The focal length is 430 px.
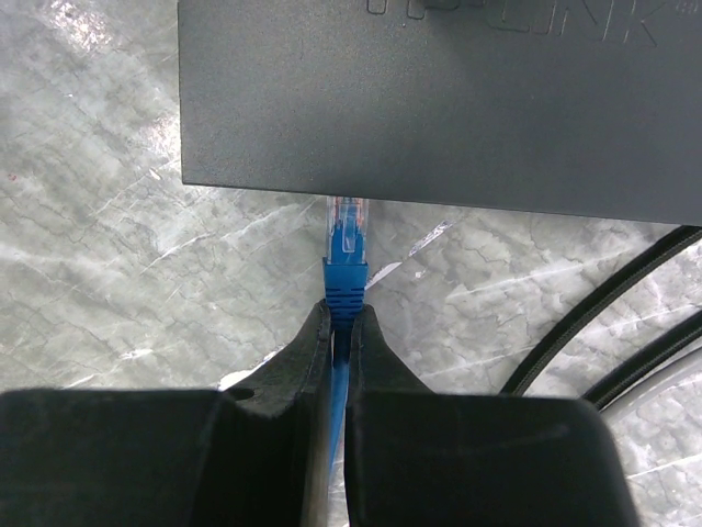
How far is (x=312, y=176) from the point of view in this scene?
0.362ft

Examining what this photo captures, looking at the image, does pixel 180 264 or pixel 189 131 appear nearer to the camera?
pixel 189 131

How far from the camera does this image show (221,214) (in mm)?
140

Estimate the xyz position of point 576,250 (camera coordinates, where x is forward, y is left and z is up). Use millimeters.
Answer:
(151, -76, 4)

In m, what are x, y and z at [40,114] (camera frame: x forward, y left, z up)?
(0.127, 0.095, 0.044)

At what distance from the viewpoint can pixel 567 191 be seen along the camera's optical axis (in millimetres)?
111

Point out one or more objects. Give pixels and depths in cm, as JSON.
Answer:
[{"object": "box", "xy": [440, 99], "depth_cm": 10.6}, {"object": "blue plug", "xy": [348, 236], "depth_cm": 12.5}]

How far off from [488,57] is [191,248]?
10.5 cm

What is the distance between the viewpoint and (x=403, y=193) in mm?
114

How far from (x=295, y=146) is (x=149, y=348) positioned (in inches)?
3.73

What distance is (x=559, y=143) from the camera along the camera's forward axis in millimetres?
107

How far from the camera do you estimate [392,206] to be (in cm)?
14.2

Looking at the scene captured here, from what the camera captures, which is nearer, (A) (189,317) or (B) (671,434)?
(A) (189,317)

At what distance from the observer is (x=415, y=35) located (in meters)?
0.101

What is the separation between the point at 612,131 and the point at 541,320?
0.245 ft

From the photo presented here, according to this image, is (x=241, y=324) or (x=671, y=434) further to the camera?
(x=671, y=434)

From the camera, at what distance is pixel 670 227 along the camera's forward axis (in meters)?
0.150

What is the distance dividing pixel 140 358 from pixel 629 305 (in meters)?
0.179
